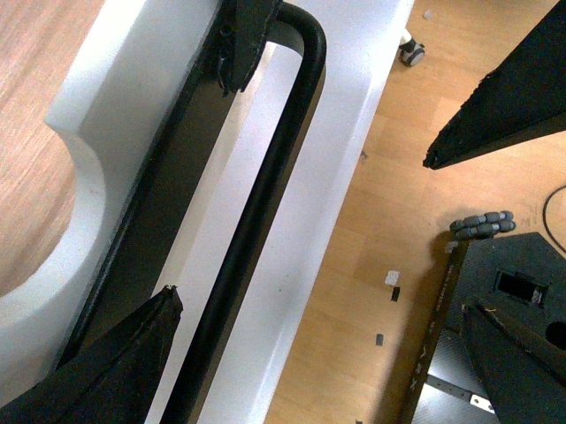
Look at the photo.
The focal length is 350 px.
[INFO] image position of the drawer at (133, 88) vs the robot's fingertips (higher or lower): higher
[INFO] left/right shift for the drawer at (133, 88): left: 1.6 inches
